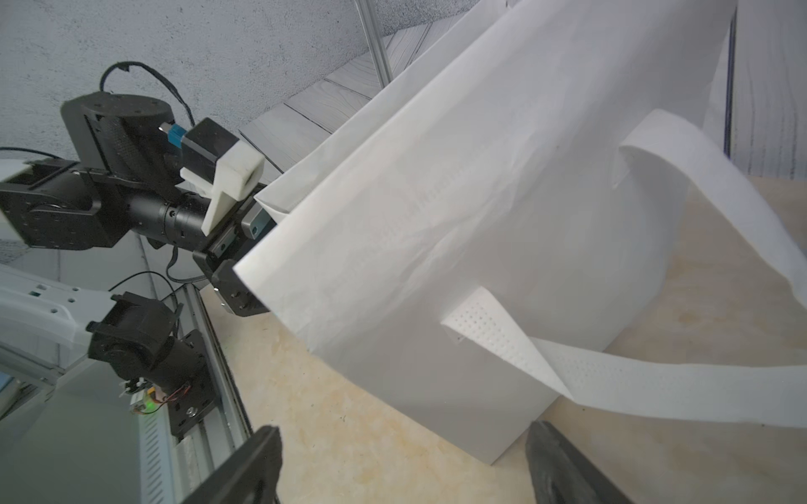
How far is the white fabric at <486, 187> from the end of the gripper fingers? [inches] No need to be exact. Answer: roughly 3 in
